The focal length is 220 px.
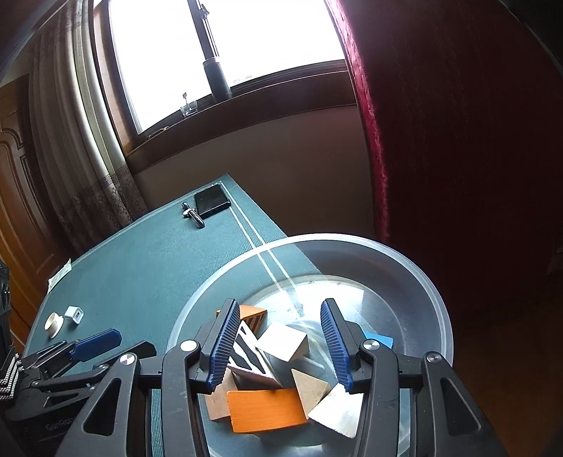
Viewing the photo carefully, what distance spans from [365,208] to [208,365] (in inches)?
29.43

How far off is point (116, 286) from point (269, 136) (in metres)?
0.605

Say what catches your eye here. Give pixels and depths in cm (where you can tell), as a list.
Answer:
- wristwatch (192, 214): 42.3 cm
- clear plastic bowl (404, 281)
- white charger cube (75, 313)
- black phone (211, 199): 48.0 cm

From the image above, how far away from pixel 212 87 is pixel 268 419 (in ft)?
2.818

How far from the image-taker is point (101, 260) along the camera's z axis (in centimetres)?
42.8

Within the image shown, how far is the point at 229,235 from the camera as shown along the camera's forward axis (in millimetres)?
348

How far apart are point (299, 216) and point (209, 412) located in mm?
731

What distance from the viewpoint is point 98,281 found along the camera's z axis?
1.140 ft

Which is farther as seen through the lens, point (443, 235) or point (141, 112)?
point (141, 112)

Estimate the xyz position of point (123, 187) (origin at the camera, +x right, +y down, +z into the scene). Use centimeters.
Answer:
(-75.4, -21.2, 83.9)

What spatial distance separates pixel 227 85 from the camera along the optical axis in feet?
2.110

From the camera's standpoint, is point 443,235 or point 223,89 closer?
point 443,235

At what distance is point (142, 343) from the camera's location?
11.7 cm

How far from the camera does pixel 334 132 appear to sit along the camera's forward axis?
62.2cm

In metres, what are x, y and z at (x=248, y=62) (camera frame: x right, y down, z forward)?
(-0.123, -0.637, 0.650)

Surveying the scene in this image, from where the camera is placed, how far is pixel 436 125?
30.0cm

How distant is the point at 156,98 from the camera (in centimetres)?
74.4

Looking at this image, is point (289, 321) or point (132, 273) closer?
point (289, 321)
